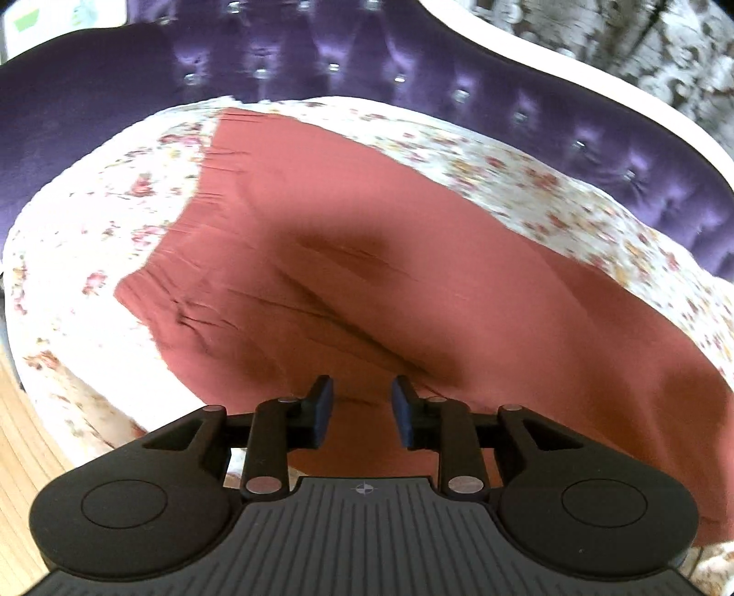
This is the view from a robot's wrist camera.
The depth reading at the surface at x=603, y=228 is 14 inches.
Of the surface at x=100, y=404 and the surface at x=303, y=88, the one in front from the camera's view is the surface at x=100, y=404.
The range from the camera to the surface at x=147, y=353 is 7 inches.
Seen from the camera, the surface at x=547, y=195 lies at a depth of 14 inches.
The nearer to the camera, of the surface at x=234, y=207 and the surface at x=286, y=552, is the surface at x=286, y=552.
